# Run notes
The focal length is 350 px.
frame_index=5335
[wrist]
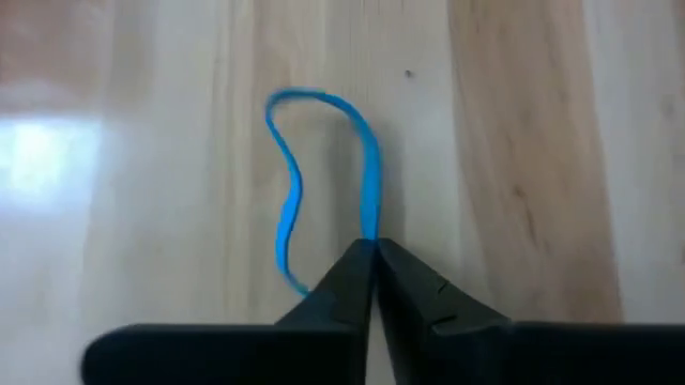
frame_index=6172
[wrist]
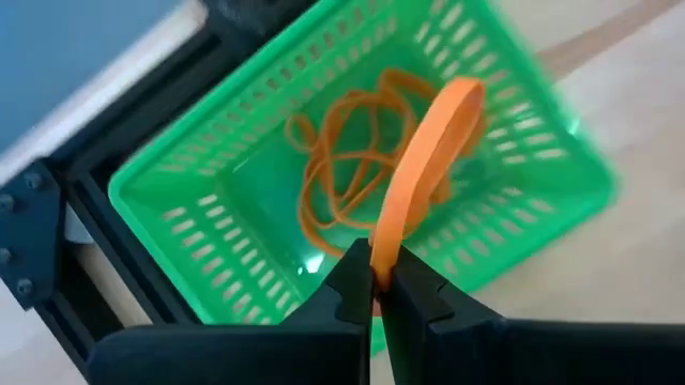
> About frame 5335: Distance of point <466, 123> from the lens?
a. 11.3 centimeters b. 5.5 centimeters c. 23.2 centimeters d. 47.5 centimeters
a
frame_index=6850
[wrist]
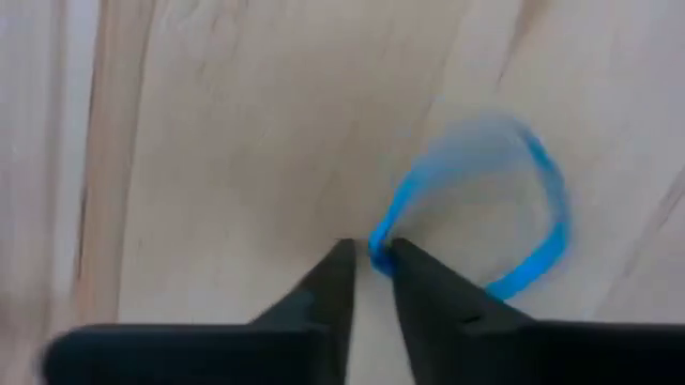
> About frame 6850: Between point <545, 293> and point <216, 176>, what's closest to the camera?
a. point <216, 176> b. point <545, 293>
a
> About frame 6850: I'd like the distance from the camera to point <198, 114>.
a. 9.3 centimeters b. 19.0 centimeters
a
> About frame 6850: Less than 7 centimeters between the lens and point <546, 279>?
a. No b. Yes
a
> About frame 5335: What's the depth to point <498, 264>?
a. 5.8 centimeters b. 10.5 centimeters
b
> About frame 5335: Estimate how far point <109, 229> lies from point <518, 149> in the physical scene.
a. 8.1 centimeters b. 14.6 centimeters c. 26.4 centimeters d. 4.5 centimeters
b
